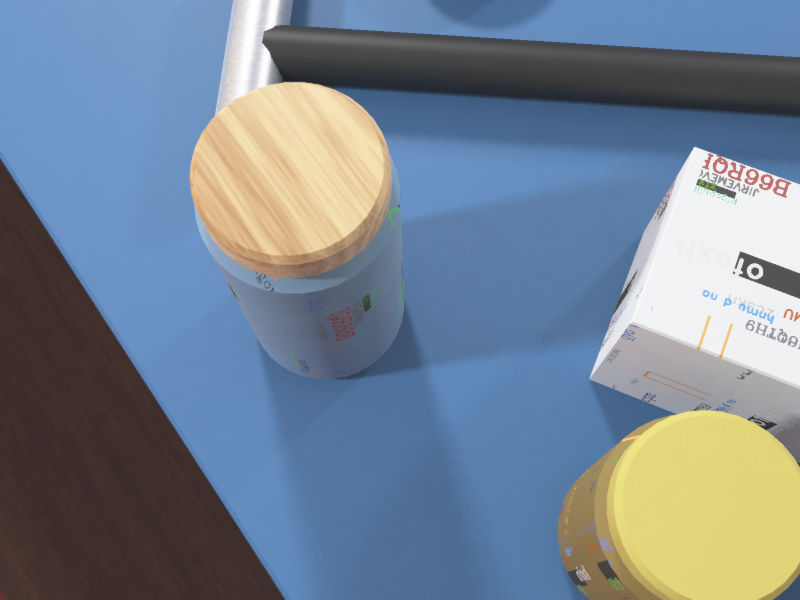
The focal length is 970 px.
Question: Give the depth of the jar located at x=685, y=514 relative to the camera. In cm, please. Use a full sentence.
Answer: In camera coordinates, the jar located at x=685, y=514 has a depth of 27.7 cm.

Question: I'd like the distance from the camera to pixel x=618, y=300. In cm, please. Tell me briefly.
Answer: Looking through the camera, pixel x=618, y=300 is about 40.8 cm away.

Question: Which is farther away in this picture, pixel x=765, y=138 or pixel x=296, y=162? Use a full sentence.
Answer: Ranking pixel x=765, y=138 and pixel x=296, y=162 by depth, the farther comes out as pixel x=765, y=138.

Question: Tell me the distance from the camera to pixel x=154, y=184. In cm, please. Tell me briefly.
Answer: The range from the camera to pixel x=154, y=184 is 42.9 cm.

Question: How far is the jar located at x=685, y=514 located from pixel x=765, y=138? In cm, please. Use a full sentence.
Answer: distance from the jar located at x=685, y=514 to pixel x=765, y=138 is roughly 21.9 cm

